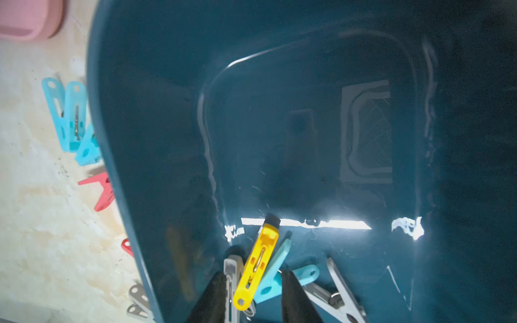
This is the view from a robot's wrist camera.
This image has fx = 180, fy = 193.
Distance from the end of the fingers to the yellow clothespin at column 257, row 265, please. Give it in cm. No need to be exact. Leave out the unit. 4
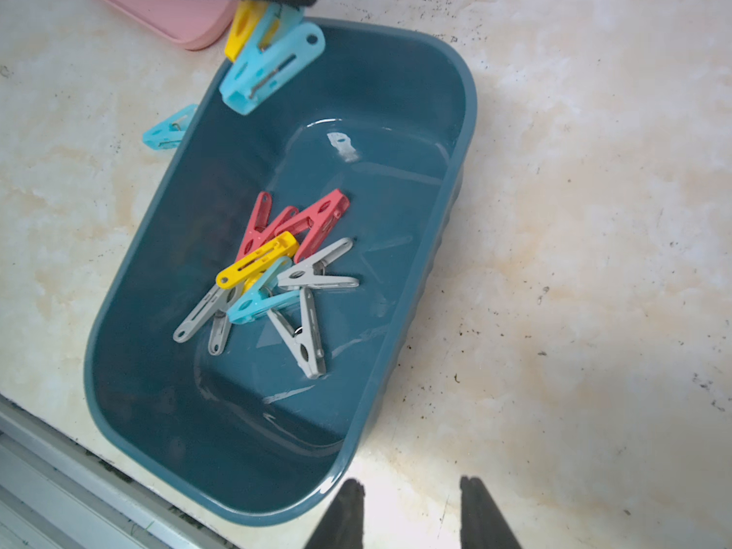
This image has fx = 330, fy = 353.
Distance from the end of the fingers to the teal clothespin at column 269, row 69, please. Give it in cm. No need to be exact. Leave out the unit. 19
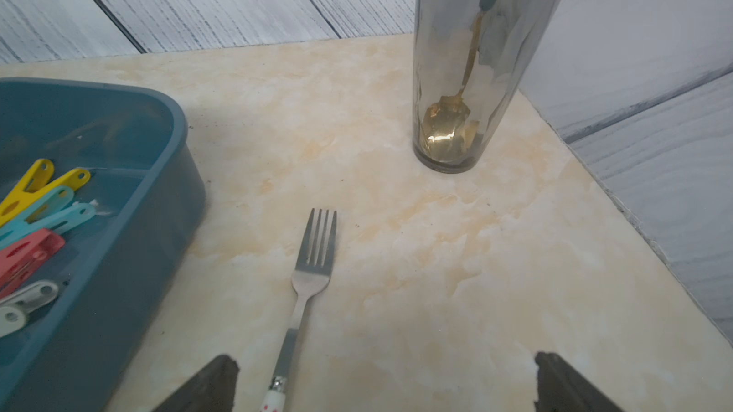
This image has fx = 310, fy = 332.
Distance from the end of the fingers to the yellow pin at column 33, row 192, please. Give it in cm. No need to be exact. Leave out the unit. 27
